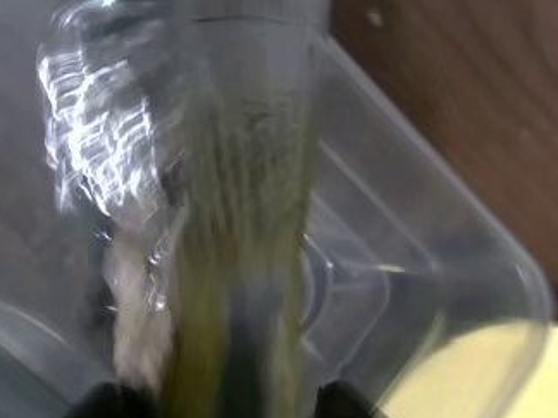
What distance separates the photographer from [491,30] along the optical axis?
28.0 centimetres

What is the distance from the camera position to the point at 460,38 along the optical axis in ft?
0.900

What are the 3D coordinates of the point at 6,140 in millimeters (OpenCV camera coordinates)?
(-103, -26, 201)

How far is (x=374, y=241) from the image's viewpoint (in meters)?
0.250

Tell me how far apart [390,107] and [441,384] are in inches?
4.84

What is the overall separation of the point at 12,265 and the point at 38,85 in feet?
0.228

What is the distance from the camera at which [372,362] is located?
9.64 inches

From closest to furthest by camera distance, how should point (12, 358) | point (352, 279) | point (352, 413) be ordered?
point (352, 413)
point (12, 358)
point (352, 279)

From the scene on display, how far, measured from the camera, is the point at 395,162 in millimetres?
258

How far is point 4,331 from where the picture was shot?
196 mm

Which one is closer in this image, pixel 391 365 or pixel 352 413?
pixel 352 413

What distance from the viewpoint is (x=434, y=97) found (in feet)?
0.876

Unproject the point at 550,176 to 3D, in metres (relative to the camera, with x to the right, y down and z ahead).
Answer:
(0.130, -0.016, 0.286)

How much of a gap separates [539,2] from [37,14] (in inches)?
9.36

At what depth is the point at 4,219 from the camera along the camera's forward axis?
19.8cm

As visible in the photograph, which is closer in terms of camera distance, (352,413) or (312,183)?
(352,413)

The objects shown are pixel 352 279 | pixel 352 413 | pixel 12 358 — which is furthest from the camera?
pixel 352 279

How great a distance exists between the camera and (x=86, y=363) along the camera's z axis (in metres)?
0.205

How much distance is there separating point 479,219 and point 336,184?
2.89 inches

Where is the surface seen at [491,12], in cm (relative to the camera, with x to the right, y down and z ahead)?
(10.1, -9.4, 28.1)

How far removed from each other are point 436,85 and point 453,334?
11.4 cm

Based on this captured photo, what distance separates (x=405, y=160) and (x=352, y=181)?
0.029m

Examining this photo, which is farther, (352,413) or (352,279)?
(352,279)
